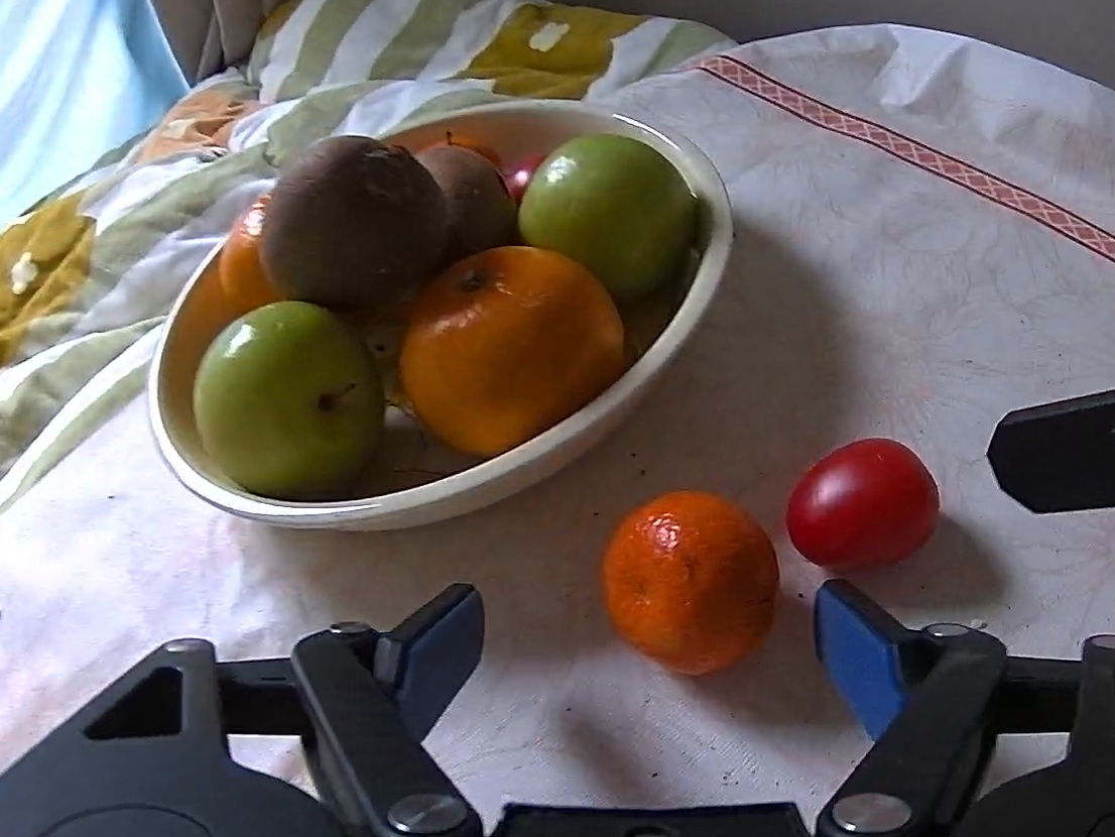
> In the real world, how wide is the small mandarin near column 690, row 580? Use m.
0.039 metres.
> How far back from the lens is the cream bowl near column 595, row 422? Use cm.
16.9 centimetres.
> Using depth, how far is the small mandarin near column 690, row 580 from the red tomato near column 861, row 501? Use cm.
4.3 centimetres.
